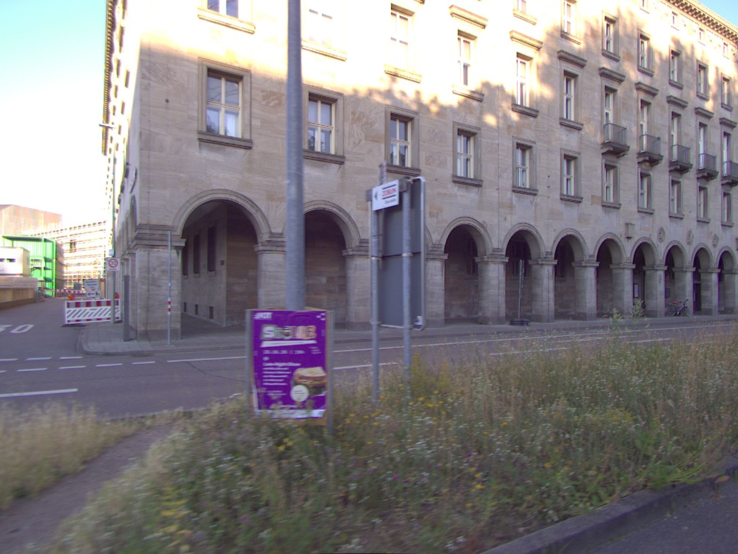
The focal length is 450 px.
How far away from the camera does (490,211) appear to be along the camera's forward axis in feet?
70.6

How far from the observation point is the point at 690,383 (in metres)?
5.01

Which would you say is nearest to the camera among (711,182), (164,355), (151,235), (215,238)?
(164,355)

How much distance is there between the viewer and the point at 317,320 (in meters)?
3.67

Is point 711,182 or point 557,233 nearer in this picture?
point 557,233

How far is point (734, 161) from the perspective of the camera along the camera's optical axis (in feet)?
114

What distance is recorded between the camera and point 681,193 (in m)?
30.8

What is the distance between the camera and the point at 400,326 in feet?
15.2

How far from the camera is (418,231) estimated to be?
15.1ft

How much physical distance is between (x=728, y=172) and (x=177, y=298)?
126 feet

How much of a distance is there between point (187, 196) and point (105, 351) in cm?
530

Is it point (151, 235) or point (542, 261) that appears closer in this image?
point (151, 235)

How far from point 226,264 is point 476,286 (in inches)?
451

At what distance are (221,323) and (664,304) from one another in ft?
95.1

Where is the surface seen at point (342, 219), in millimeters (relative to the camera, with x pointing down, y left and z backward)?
(-2116, 1013, -17565)

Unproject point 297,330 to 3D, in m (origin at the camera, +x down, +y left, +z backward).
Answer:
(0.41, 0.58, -3.64)

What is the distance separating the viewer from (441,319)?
20.6 m

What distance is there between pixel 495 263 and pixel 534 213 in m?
3.78

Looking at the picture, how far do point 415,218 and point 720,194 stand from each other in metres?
40.1

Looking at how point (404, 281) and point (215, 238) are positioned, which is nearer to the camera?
point (404, 281)

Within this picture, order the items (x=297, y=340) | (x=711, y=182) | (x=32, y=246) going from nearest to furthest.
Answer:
(x=297, y=340) < (x=711, y=182) < (x=32, y=246)

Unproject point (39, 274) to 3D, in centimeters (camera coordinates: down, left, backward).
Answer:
(-22, 3927, -5388)

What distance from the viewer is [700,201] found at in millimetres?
32529
